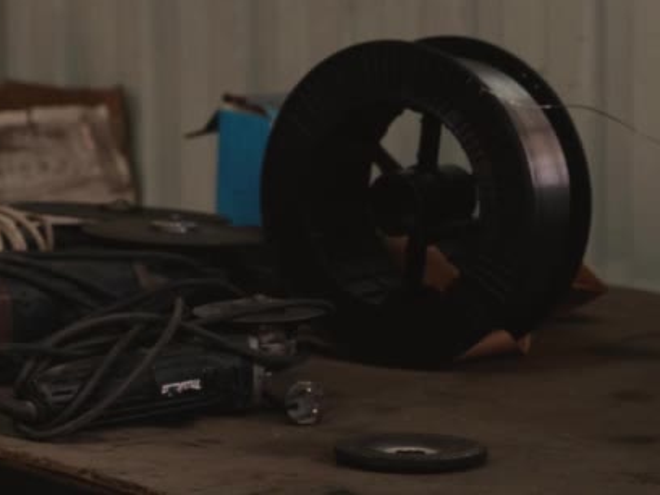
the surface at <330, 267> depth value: 2.2 meters
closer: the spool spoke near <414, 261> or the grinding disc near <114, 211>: the spool spoke
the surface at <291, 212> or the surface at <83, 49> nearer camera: the surface at <291, 212>
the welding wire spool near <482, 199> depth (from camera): 2.1 meters
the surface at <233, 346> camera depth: 2.0 meters
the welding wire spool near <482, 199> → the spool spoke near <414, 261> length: 0.1 meters
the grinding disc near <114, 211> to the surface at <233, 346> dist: 0.6 meters
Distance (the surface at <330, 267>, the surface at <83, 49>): 1.1 meters
